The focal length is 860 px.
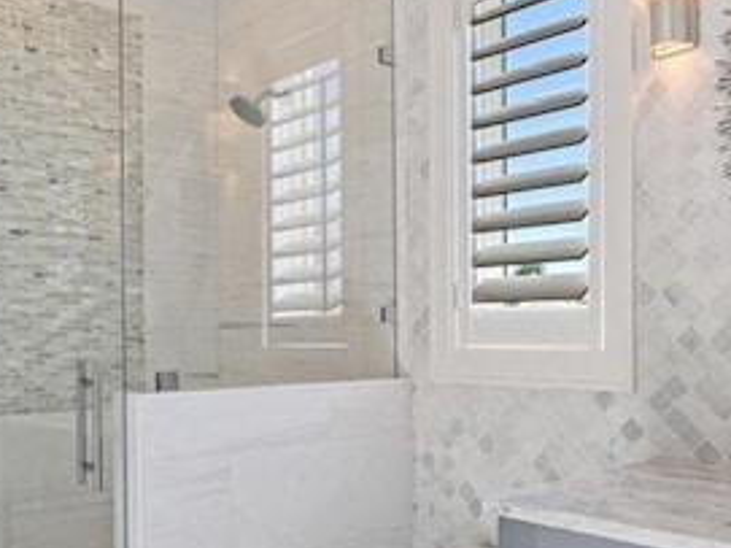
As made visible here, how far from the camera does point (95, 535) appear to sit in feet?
7.93

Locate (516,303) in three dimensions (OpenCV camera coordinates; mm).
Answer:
(423, 83, 2375)

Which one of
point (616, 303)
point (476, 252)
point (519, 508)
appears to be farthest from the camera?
point (476, 252)

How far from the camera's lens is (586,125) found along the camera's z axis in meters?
2.16

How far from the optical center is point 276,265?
2.81 meters

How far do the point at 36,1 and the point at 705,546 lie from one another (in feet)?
7.76

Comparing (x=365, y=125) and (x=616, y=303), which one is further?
(x=365, y=125)

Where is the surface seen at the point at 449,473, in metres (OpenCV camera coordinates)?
(0.26, 0.61, 2.60)

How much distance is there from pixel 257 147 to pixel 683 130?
141cm

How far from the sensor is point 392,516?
269 cm

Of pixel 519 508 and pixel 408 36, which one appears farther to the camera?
pixel 408 36

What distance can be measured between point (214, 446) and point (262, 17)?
4.54 feet

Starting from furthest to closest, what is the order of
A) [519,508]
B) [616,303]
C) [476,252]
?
[476,252]
[616,303]
[519,508]

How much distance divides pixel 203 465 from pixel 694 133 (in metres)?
1.49

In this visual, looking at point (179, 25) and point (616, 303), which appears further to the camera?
point (179, 25)

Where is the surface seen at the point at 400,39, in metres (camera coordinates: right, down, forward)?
(0.13, -0.75, 2.86)

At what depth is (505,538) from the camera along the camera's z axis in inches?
64.4

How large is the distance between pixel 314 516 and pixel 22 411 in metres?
0.83

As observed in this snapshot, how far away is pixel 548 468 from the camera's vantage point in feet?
7.41

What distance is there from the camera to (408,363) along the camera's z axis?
2771mm

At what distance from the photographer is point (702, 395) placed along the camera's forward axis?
1.86m

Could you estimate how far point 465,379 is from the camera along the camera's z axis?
2.53 meters

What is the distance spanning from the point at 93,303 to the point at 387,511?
3.34 ft
